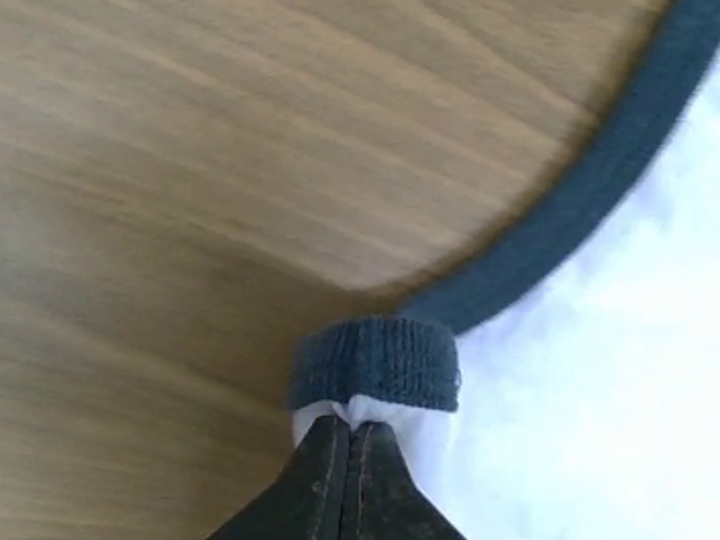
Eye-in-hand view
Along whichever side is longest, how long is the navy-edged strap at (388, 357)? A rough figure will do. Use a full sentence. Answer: The actual length of the navy-edged strap at (388, 357) is close to 3 centimeters.
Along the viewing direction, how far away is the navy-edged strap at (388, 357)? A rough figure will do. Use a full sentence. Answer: The navy-edged strap at (388, 357) lies at roughly 15 centimeters from the camera.
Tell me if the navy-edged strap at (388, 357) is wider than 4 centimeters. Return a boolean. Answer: False
